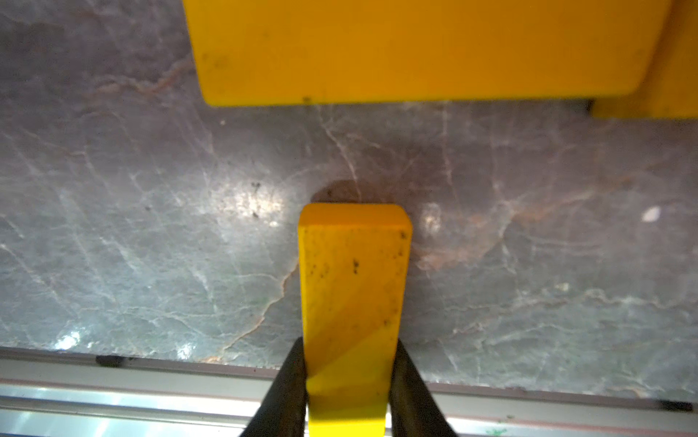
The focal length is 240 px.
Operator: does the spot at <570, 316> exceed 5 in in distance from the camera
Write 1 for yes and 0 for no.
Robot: 0
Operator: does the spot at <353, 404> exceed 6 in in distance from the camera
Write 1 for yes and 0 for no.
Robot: 0
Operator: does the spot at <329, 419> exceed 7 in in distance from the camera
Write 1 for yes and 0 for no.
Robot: 0
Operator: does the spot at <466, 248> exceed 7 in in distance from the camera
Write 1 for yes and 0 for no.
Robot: 0
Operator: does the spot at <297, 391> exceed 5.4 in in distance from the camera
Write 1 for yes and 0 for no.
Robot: 0
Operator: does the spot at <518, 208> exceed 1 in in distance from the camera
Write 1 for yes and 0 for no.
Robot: 1
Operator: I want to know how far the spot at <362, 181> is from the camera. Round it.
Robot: 3 in
